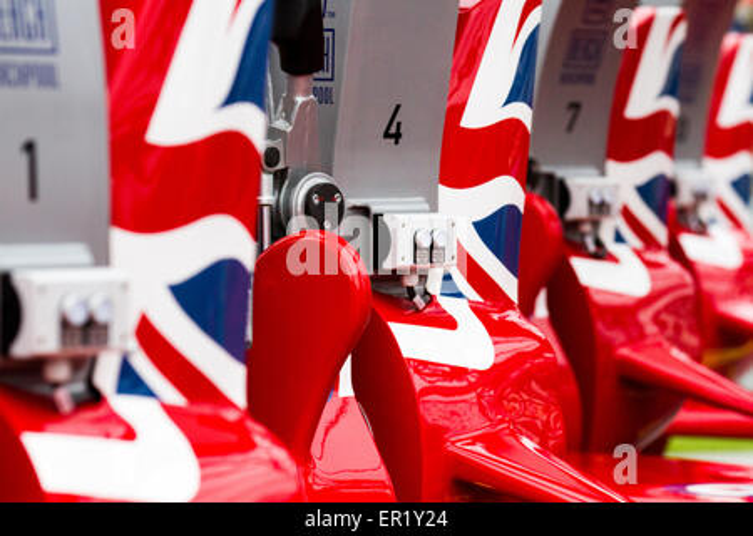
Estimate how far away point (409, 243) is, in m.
3.789
